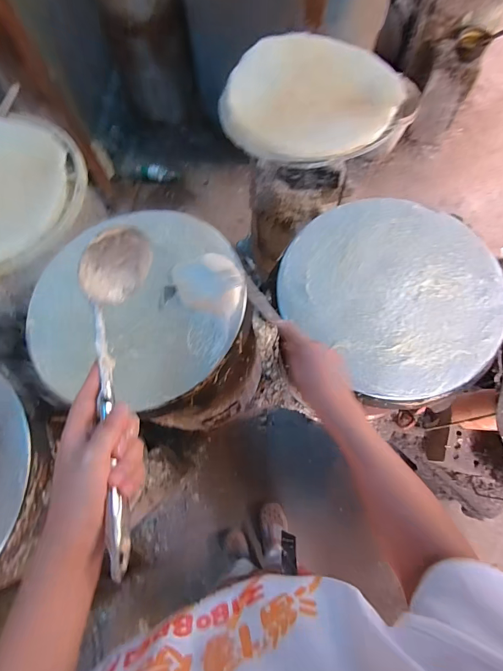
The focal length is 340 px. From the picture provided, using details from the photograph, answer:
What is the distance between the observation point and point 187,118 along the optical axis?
6.132 feet

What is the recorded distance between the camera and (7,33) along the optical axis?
3.201 ft

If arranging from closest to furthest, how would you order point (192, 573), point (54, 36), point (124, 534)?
1. point (124, 534)
2. point (192, 573)
3. point (54, 36)

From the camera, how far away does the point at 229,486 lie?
4.123 ft

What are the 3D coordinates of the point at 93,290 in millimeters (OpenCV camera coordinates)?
(-177, -50, 380)

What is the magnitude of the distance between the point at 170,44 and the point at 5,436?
181.9 cm

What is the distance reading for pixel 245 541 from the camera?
3.876 feet

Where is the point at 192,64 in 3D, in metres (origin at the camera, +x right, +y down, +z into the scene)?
(-0.287, -1.312, 1.644)

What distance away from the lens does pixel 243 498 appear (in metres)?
1.24

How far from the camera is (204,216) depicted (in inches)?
64.48

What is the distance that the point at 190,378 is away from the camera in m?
0.52

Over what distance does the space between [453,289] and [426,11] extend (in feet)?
6.19

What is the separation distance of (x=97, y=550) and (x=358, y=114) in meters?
0.85

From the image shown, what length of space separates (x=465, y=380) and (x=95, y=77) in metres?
2.20

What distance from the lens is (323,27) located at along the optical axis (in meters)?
1.26

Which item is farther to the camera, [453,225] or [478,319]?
[453,225]

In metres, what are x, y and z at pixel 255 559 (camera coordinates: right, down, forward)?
(0.014, 0.756, 1.143)

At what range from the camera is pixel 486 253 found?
601 millimetres

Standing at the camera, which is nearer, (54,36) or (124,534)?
(124,534)

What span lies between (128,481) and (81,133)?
1.53 metres

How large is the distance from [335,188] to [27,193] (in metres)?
0.72

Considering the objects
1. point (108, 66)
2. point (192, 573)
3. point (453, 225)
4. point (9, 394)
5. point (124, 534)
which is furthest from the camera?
point (108, 66)

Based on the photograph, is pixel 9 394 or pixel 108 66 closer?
pixel 9 394
